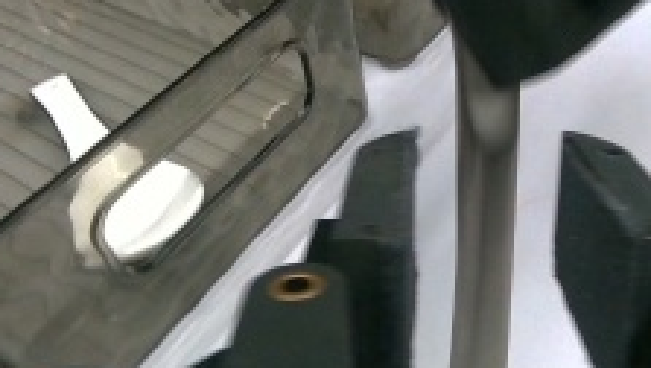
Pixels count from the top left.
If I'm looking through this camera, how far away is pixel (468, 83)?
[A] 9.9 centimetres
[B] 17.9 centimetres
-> A
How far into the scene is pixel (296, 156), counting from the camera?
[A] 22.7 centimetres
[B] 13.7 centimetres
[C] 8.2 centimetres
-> A
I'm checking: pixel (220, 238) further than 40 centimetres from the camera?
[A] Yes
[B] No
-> B
